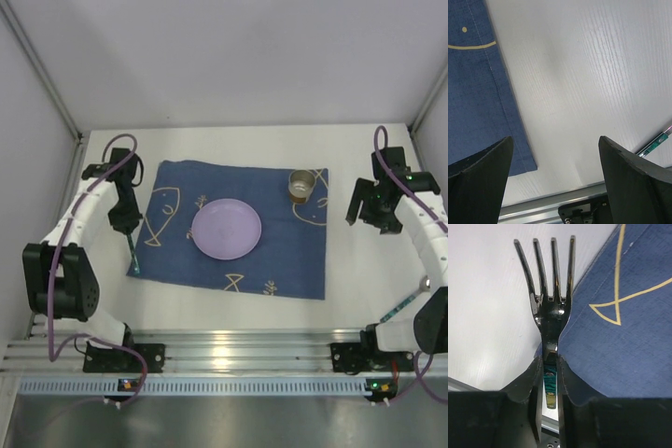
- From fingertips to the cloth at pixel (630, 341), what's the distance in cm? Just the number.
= 14.1
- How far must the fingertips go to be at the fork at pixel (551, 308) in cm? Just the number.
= 4.6
